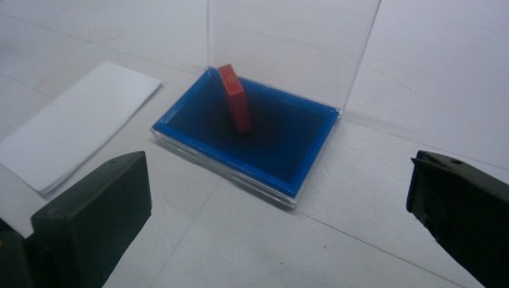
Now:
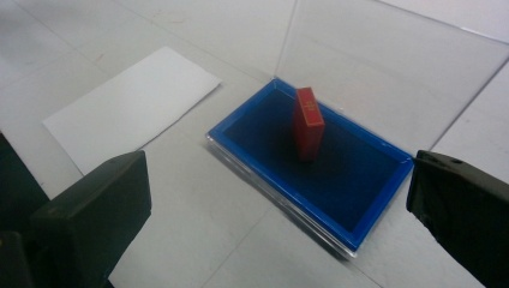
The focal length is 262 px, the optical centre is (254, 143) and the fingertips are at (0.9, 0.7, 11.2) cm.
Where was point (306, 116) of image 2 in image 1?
[227, 88]
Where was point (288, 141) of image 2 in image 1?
[228, 119]
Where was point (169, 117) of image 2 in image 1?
[116, 122]
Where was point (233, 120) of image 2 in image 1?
[175, 111]
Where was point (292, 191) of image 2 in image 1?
[237, 161]
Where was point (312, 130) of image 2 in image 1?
[235, 98]
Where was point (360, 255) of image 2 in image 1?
[302, 200]
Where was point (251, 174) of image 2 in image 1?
[198, 155]
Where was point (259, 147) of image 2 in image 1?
[202, 129]
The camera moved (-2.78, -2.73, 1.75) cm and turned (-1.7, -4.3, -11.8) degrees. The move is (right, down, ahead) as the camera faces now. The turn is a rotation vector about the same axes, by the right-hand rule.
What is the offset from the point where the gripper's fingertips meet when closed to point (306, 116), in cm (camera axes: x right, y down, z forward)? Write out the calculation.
Same point in image 1: (227, 88)
Lens distortion: small
With the camera's turn undone = (227, 88) rotated by (1.7, 4.3, 11.8) degrees = (259, 78)
Parallax in x = 259 - 306 = -47 px
Pixels from centre = 259 - 254 = 5 px
Depth = (focal length * move right - pixels from centre * move ahead) / parallax = (262 * (-2.78) - 5 * 1.75) / (-47) = (-728.36 - 8.75) / (-47) = -737.11 / (-47) = 15.7 cm
Right of the camera = (x - centre x) * depth / focal length = (306 - 254) * 15.7 / 262 = 3.1 cm
Down from the camera = (y - centre y) * depth / focal length = (116 - 143) * 15.7 / 262 = -1.6 cm
From the fingertips = (right, down, depth) - fingertips = (3.1, -1.6, 15.7) - (0.9, 0.7, 11.2) = (2.2, -2.3, 4.5) cm
If I closed now, would that point be between the fingertips? no
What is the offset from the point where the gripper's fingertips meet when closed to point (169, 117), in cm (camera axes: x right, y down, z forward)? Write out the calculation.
Same point in image 1: (116, 122)
Lens distortion: small
With the camera's turn undone = (116, 122) rotated by (1.7, 4.3, 11.8) degrees = (147, 90)
Parallax in y = 90 - 117 = -27 px
Pixels from centre = 90 - 143 = -53 px
Depth = (focal length * move down - pixels from centre * move ahead) / parallax = (262 * (-2.73) - (-53) * 1.75) / (-27) = (-715.26 - (-92.75)) / (-27) = -622.51 / (-27) = 23.1 cm
Right of the camera = (x - centre x) * depth / focal length = (169 - 254) * 23.1 / 262 = -7.5 cm
Down from the camera = (y - centre y) * depth / focal length = (117 - 143) * 23.1 / 262 = -2.3 cm
From the fingertips = (right, down, depth) - fingertips = (-7.5, -2.3, 23.1) - (0.9, 0.7, 11.2) = (-8.4, -3.0, 11.9) cm
If I closed now, would that point be between the fingertips? no
